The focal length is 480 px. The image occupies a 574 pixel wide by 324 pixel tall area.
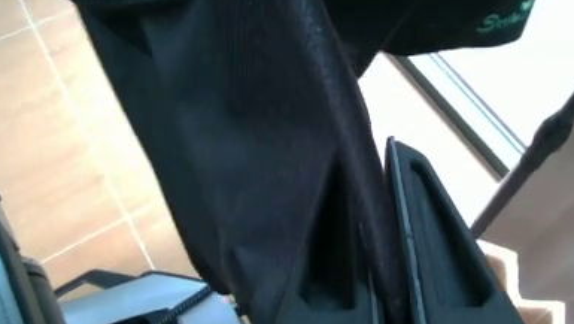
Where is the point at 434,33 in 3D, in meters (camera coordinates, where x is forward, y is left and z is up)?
(0.746, -0.234, 0.203)

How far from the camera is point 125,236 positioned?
52.01 inches

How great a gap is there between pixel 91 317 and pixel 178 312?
16.4cm

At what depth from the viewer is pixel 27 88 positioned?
1.56 m

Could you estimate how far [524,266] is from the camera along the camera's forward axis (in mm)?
1202

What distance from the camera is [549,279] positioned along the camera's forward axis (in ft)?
3.61

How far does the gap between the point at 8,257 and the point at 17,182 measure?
1.11 meters

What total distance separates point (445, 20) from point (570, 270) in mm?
681

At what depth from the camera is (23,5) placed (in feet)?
5.66

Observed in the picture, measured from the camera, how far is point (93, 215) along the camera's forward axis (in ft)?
4.44

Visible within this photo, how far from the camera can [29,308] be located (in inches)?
15.57

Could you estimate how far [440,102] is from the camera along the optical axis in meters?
1.50

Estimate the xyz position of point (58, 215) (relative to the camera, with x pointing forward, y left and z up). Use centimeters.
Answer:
(135.6, 61.1, -14.6)

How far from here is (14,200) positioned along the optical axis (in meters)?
1.38

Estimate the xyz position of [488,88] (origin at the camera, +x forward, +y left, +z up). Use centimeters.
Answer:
(144.6, -62.6, 22.9)

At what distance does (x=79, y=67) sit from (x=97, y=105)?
0.539 feet
